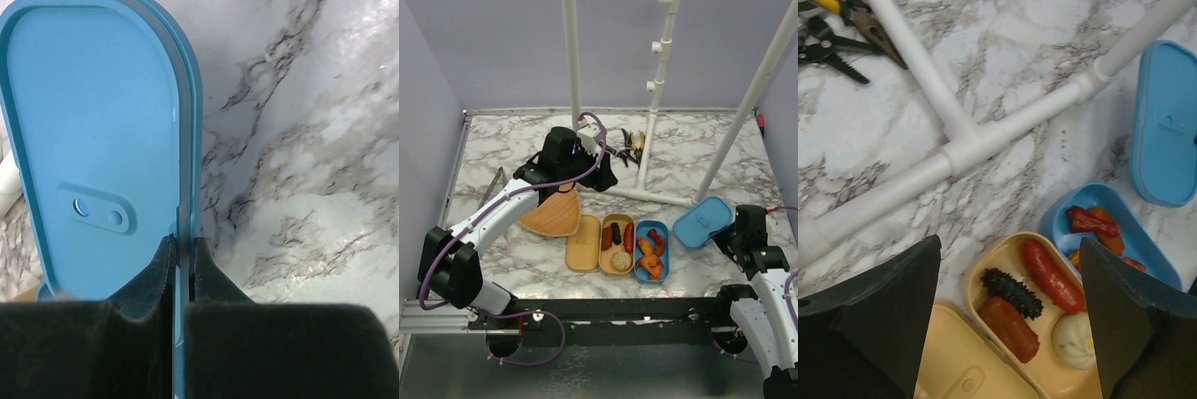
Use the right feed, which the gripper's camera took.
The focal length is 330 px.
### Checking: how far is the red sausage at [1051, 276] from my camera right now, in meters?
0.335m

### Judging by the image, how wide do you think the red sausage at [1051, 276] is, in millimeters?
28mm

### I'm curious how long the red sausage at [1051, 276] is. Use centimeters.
9.3cm

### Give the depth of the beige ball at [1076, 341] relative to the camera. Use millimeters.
329mm

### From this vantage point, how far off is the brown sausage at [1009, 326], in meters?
0.314m

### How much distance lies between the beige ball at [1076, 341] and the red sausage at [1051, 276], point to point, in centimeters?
7.0cm

